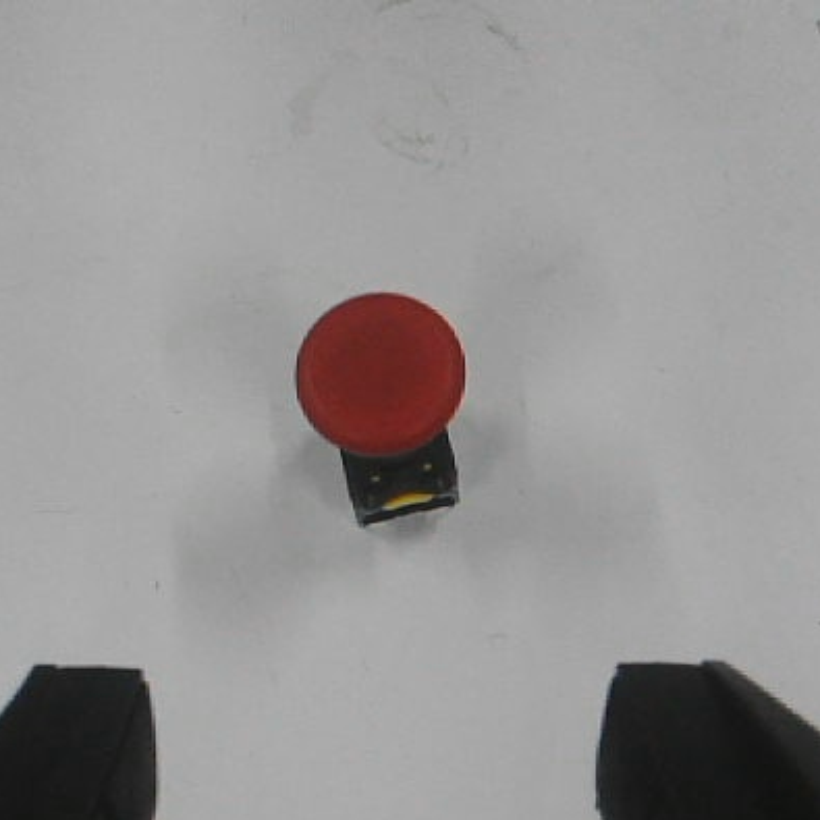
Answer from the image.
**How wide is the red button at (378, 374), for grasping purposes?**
3.7 cm.

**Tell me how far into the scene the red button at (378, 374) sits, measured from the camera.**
22.7 cm.

